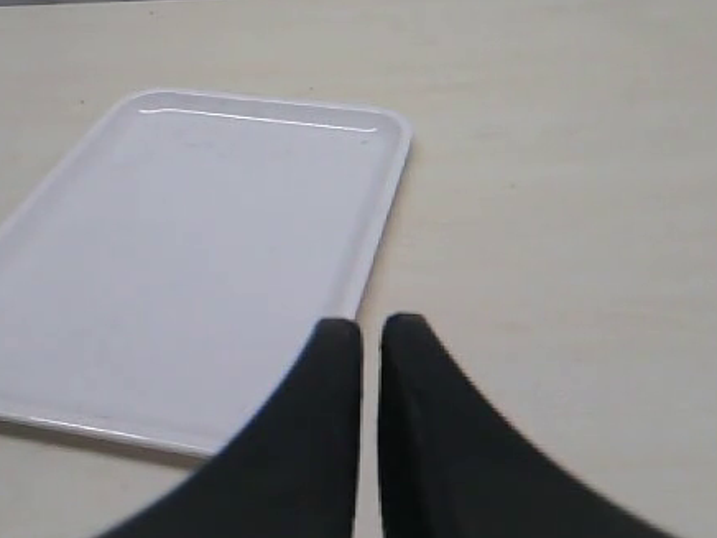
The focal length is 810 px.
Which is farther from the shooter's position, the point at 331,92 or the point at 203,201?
the point at 331,92

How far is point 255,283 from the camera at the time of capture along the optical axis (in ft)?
1.306

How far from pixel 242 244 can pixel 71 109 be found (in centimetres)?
19.7

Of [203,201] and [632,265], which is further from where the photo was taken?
[203,201]

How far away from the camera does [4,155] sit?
492mm

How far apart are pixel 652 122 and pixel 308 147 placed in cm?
21.6

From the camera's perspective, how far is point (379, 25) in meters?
0.627

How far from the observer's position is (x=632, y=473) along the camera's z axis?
0.318 meters

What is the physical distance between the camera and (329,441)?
82 mm

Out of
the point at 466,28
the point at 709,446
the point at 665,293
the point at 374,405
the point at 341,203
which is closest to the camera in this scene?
the point at 374,405

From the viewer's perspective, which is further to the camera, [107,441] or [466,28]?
[466,28]

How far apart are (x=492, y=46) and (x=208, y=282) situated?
0.311 meters

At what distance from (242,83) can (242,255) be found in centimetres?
19.1

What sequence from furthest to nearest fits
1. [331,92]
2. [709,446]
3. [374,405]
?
[331,92]
[709,446]
[374,405]

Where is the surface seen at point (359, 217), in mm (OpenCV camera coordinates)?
(0, -27, 436)

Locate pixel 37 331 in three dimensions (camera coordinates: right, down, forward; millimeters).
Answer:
(-148, 28, 377)

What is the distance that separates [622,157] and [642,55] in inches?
5.64

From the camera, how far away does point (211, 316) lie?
0.383 m

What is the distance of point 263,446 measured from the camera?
8.1 centimetres

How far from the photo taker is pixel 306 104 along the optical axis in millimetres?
513

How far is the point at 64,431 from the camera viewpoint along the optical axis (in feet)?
1.104

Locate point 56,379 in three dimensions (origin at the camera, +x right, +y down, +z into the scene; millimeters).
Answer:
(-130, 47, 356)
